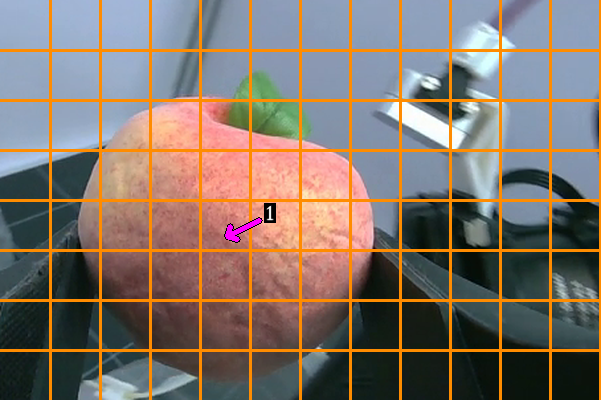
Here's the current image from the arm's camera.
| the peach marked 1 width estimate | 2.6 inches. |
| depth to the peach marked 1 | 4.1 inches. |
